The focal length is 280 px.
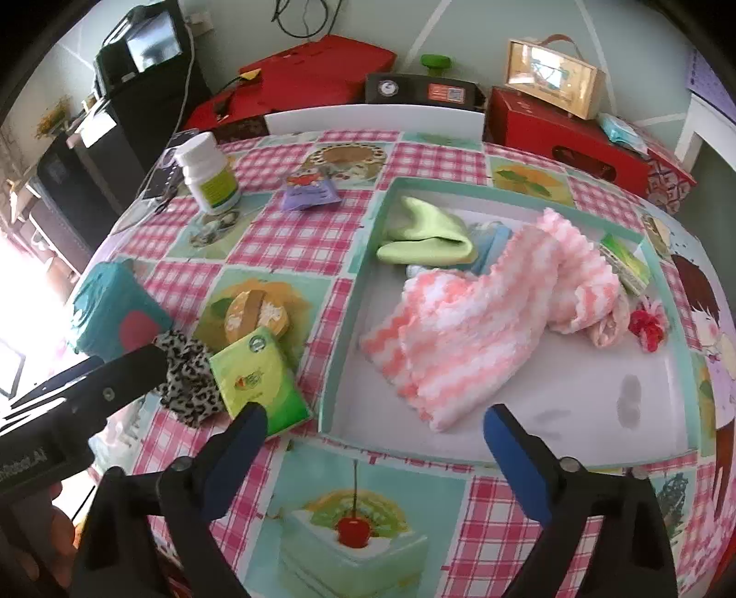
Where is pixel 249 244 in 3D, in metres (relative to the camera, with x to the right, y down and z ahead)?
(-0.124, -0.080, 0.258)

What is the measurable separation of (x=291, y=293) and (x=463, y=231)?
0.454 ft

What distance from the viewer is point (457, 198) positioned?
24.3 centimetres

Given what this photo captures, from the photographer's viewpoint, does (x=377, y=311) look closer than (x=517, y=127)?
Yes

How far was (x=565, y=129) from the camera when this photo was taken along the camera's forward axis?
12.56 inches

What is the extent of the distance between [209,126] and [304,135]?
0.323 m

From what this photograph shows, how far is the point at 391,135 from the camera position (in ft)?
1.129

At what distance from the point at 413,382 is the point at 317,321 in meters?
0.085

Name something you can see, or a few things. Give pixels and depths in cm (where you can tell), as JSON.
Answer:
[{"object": "pink-and-white fluffy towel", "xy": [465, 322], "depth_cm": 15.0}, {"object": "shallow teal-rimmed tray", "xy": [347, 324], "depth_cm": 17.6}, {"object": "small red flower ornament", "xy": [646, 324]}, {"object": "folded light-green cloth", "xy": [425, 234], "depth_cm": 19.2}]

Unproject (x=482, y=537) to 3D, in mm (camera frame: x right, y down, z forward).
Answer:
(64, 124, 122)

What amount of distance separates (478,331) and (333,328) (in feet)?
0.330

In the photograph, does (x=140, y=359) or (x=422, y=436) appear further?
(x=422, y=436)

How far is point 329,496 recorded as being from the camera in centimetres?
14.5

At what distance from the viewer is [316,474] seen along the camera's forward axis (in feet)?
0.503

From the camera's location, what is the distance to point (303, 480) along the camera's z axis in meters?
0.151

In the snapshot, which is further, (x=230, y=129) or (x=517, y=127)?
(x=230, y=129)

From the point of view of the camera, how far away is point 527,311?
147 millimetres

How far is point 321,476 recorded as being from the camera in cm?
15.2
